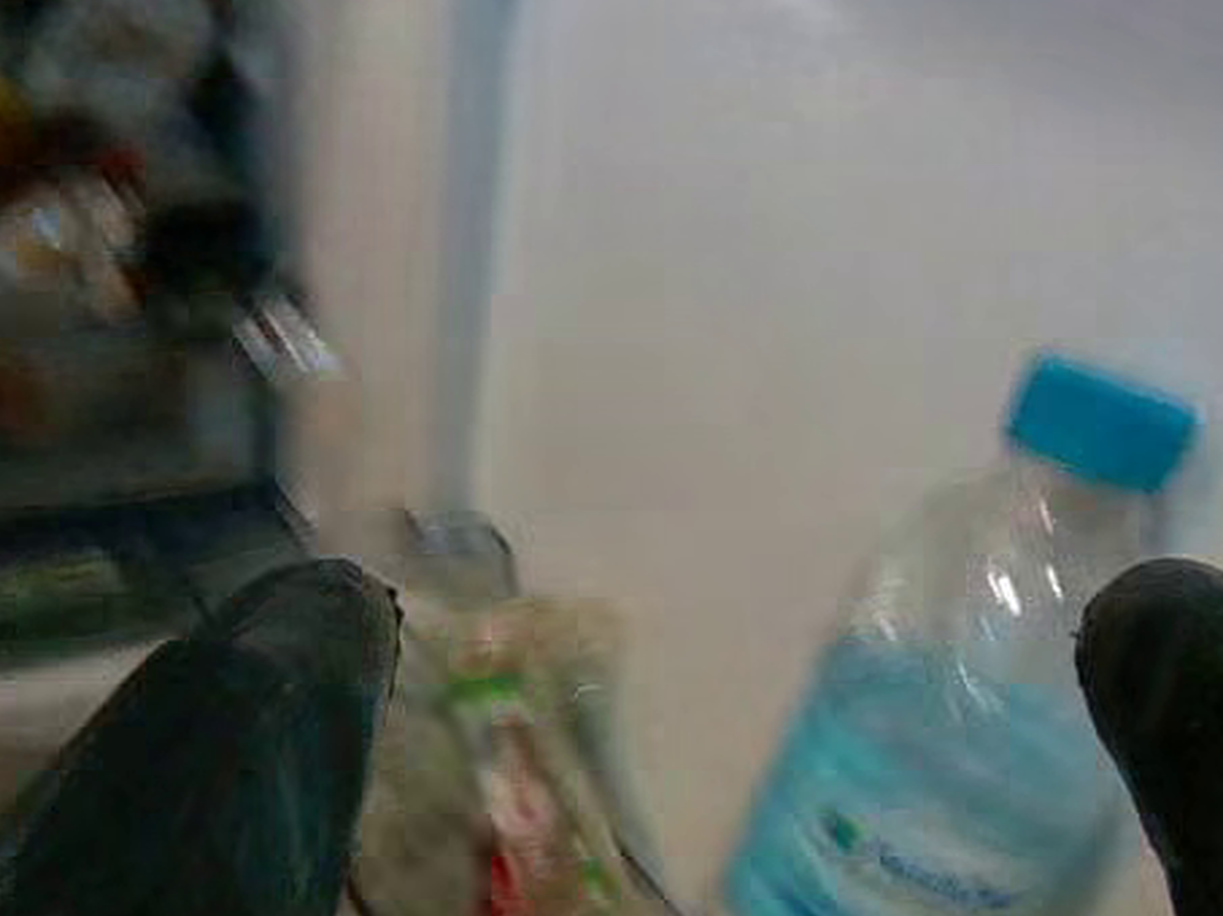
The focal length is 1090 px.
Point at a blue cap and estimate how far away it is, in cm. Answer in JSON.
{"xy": [1110, 430], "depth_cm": 18.4}
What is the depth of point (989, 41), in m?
0.213
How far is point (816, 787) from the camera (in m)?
0.207
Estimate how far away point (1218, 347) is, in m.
0.186
